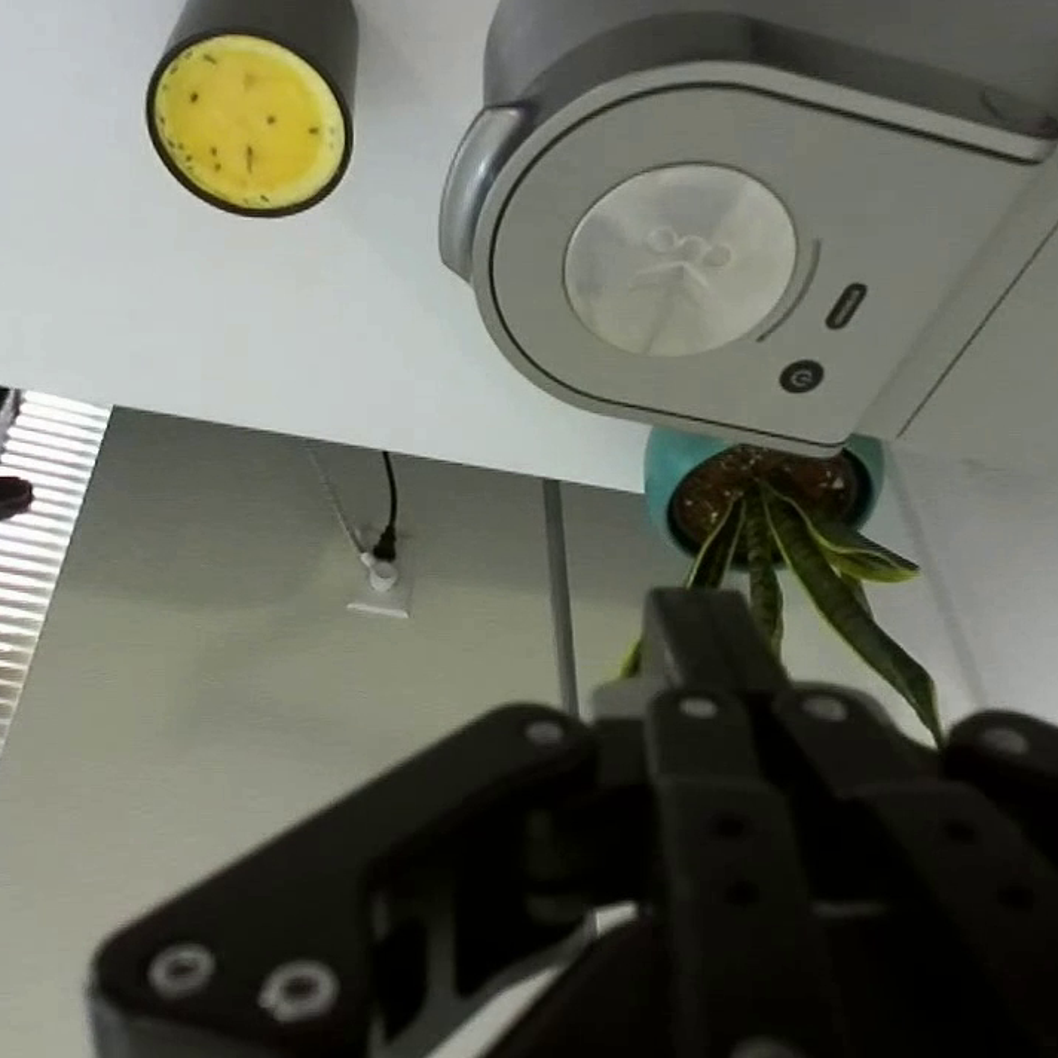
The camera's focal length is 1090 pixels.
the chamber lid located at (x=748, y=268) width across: 6.2cm
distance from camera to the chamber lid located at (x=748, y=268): 29.2cm
